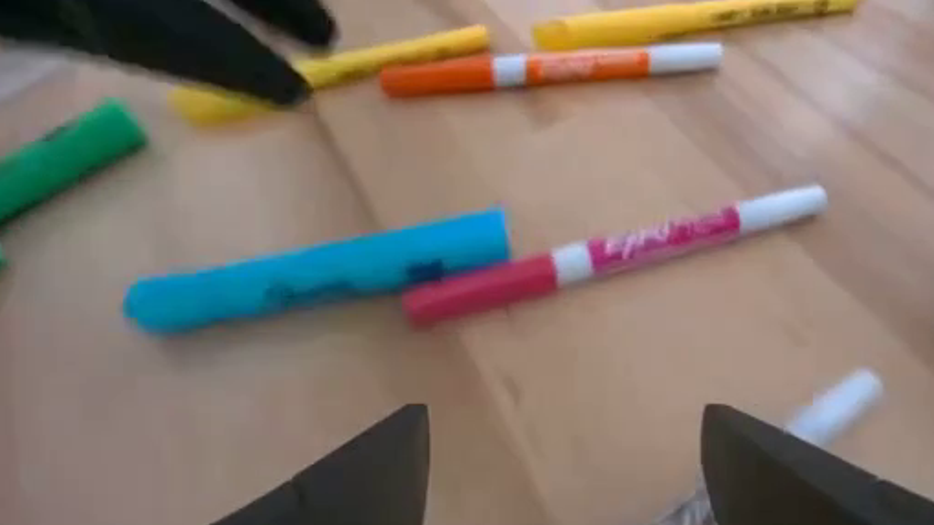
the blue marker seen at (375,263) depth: 17.9cm
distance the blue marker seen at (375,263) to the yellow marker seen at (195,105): 13.2cm
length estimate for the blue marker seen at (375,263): 11.6cm
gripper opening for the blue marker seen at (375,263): 1.7cm
